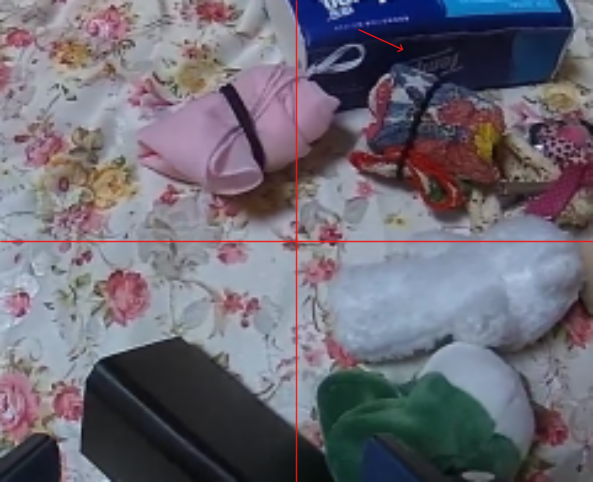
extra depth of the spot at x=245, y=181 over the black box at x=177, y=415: 6.6 centimeters
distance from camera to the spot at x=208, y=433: 18.9 centimeters
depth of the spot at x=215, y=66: 33.4 centimeters
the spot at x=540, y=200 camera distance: 27.3 centimeters
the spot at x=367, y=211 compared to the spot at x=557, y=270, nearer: the spot at x=557, y=270
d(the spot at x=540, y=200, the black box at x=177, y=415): 19.3 centimeters
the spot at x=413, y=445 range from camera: 19.2 centimeters
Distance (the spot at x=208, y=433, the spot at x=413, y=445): 6.9 centimeters
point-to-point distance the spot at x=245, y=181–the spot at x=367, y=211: 6.6 centimeters
